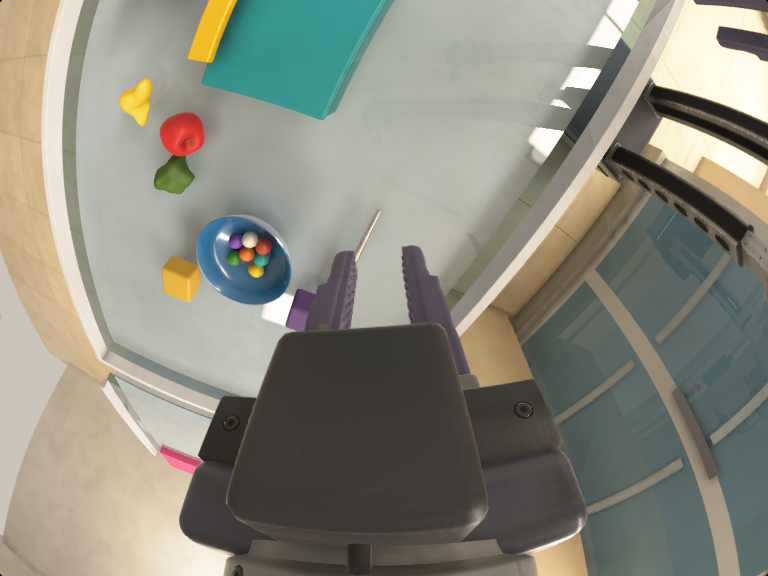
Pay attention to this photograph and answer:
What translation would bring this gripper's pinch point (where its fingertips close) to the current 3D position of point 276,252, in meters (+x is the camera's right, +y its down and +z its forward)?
(-0.185, -0.046, 0.309)

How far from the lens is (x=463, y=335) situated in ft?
4.282

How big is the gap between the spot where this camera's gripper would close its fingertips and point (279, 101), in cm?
22.8

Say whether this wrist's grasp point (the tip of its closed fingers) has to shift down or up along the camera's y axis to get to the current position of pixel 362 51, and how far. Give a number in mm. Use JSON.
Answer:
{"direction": "up", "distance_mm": 262}

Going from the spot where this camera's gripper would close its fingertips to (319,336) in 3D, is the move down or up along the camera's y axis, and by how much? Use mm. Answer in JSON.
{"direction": "down", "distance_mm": 24}

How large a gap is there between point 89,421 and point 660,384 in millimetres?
5305

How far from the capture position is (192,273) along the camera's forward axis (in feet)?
1.562

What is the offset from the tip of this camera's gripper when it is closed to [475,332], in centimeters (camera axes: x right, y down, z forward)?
(45.7, 23.6, 120.3)

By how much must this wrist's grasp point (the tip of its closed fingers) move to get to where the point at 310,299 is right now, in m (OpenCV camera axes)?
(-0.136, 0.037, 0.364)

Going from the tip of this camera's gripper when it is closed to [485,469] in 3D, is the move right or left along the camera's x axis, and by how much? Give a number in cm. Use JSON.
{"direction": "right", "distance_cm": 2.2}

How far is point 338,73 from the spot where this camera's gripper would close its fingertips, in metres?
0.218

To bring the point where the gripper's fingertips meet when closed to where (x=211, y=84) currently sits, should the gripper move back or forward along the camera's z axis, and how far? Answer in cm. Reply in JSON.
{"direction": "forward", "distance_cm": 5.7}

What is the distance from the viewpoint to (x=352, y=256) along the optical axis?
157 millimetres

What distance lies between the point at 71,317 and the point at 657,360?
14.531 ft

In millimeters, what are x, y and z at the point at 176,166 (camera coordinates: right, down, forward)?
(-321, -188, 338)

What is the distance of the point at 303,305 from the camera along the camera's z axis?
512mm

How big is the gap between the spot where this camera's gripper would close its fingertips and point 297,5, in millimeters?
282

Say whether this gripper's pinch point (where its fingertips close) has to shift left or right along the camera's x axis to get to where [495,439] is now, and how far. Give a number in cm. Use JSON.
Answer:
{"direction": "right", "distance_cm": 2.5}

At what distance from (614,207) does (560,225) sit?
0.344 meters

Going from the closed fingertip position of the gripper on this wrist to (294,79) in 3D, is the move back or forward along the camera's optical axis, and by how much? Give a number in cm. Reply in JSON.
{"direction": "forward", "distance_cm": 6.7}
